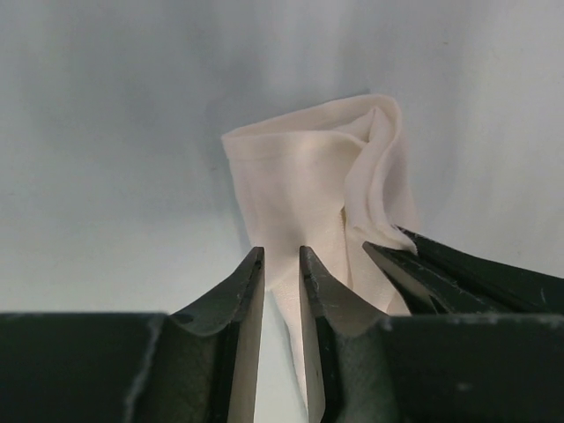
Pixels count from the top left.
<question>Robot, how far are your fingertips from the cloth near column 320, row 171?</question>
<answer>0.044m</answer>
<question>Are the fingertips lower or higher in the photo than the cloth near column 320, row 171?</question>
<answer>lower</answer>
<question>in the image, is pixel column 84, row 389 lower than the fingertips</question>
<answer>yes</answer>
